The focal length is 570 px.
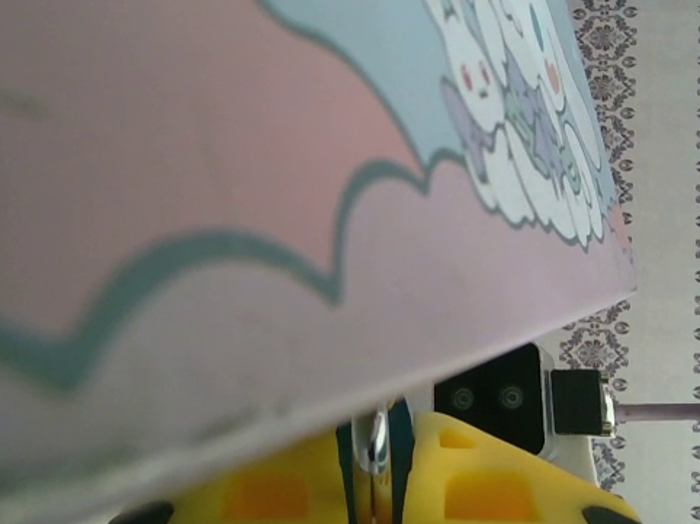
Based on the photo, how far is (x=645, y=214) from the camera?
1.989 ft

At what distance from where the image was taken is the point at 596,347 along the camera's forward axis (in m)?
0.61

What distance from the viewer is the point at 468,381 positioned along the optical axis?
215 mm

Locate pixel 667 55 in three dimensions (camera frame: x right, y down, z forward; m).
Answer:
(0.356, -0.231, 0.611)

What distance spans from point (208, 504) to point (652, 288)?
2.071 ft

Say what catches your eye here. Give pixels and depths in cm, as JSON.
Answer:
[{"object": "key", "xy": [372, 488], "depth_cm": 7.3}]

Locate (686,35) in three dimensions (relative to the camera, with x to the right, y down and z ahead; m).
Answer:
(0.376, -0.253, 0.606)

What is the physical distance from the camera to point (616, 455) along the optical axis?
1.956 ft

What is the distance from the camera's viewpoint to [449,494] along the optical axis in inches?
2.84

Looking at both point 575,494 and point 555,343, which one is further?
point 555,343

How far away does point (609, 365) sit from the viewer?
23.80 inches

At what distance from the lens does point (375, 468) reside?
7.2 centimetres

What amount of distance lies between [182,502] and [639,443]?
63.6 cm

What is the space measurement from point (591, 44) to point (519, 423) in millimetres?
573

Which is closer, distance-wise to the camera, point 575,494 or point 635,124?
point 575,494

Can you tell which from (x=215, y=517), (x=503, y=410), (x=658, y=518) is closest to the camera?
(x=215, y=517)

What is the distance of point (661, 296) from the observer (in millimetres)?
596

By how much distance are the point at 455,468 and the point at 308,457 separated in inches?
0.75
